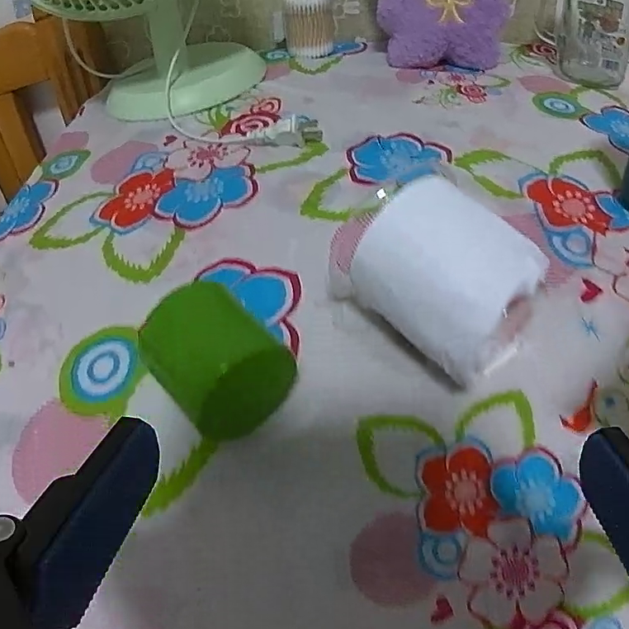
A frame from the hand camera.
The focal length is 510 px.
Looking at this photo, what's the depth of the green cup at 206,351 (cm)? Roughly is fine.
18 cm

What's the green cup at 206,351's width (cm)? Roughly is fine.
4 cm

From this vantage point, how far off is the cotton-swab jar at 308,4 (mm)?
489 mm

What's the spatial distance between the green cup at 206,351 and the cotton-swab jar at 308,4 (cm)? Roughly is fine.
45 cm

